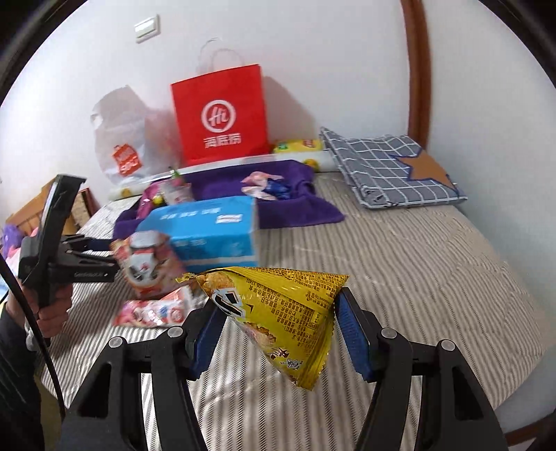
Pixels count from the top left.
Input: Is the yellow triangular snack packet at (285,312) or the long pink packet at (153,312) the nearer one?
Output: the yellow triangular snack packet
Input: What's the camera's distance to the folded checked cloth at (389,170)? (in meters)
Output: 0.396 m
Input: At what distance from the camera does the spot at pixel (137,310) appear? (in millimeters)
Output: 164 mm
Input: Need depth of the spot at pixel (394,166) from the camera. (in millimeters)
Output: 412 mm
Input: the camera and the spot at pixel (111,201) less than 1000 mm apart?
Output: yes
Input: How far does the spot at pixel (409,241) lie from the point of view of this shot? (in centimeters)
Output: 25.6 cm
